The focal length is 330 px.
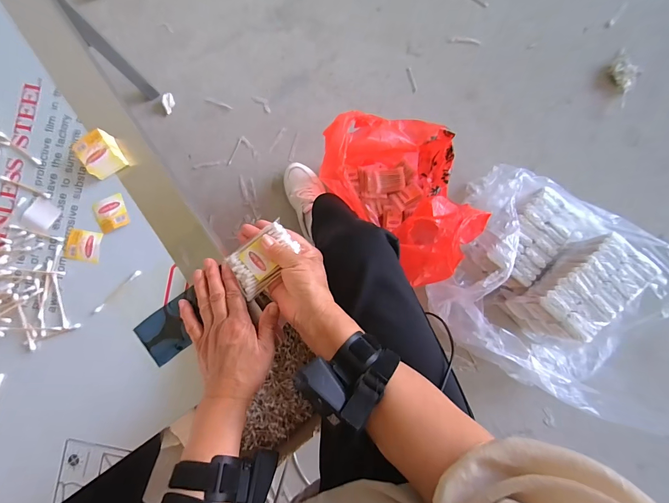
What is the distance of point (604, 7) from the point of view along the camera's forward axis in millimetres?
865

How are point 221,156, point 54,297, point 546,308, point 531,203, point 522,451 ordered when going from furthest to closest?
1. point 221,156
2. point 531,203
3. point 546,308
4. point 54,297
5. point 522,451

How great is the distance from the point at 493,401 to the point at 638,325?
0.350m

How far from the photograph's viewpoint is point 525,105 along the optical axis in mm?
891

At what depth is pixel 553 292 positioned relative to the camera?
62.2cm

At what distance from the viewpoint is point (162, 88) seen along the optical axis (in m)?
0.906

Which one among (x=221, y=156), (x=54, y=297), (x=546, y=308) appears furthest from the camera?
(x=221, y=156)

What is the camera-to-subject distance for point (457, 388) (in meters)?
0.367

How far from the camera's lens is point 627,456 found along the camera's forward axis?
2.935 ft

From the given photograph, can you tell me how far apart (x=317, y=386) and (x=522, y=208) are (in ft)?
2.043

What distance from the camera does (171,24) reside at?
91.6cm

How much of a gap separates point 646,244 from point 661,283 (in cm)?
8.4

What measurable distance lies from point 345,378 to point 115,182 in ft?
1.246

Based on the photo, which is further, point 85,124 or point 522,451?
point 85,124

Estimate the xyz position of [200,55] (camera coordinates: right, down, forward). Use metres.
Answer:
(-0.373, -0.548, 0.915)

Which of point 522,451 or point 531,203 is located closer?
point 522,451

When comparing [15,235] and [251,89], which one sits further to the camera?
[251,89]

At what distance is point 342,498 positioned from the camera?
1.041ft

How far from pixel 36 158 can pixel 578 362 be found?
1053mm

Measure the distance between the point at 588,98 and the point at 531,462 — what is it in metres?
1.005

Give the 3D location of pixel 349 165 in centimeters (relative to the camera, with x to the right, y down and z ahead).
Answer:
(3.7, -22.2, 83.9)

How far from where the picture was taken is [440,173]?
716 millimetres

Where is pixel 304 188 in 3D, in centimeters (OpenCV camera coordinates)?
(-7.4, -15.6, 80.5)
